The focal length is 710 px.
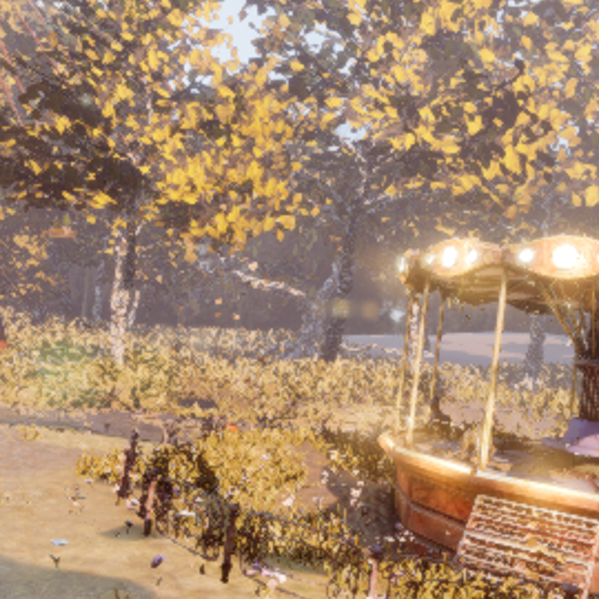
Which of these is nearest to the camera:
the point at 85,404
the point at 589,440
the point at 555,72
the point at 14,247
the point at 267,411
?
the point at 589,440

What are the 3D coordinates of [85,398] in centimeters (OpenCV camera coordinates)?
(-853, 398, 2789)

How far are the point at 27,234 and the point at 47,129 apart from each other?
1325 inches

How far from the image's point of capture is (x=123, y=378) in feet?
99.1

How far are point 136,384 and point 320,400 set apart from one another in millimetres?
8480

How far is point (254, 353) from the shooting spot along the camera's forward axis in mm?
74807

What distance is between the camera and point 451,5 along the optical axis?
4249 cm

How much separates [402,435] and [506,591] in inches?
238

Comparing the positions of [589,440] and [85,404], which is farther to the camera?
[85,404]

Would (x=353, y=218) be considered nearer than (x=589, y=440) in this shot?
No

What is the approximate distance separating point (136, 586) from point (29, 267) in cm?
5826

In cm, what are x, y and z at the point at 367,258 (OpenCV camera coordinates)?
(615, -363, 6553)

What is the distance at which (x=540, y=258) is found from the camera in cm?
1102

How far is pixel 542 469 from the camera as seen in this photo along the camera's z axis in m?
13.5

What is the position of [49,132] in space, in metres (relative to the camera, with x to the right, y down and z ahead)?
(-10.09, -6.70, 28.63)

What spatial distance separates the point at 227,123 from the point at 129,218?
20.3 feet

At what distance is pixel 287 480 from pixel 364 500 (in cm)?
171

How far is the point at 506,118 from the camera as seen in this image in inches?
1589

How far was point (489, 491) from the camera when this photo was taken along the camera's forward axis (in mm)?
11126

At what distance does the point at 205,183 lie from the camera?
1155 inches

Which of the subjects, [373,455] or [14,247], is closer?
[373,455]

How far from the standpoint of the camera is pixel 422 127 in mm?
43574

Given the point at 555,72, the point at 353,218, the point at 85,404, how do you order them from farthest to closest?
the point at 555,72
the point at 353,218
the point at 85,404
